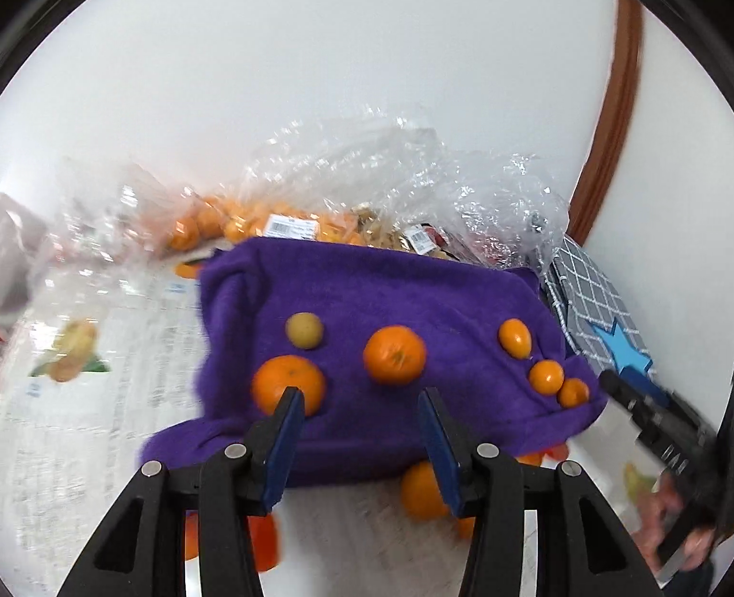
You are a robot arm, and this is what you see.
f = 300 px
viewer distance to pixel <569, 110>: 41.9 cm.
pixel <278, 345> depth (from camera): 21.4 cm.
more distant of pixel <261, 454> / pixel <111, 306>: Pixel <111, 306>.
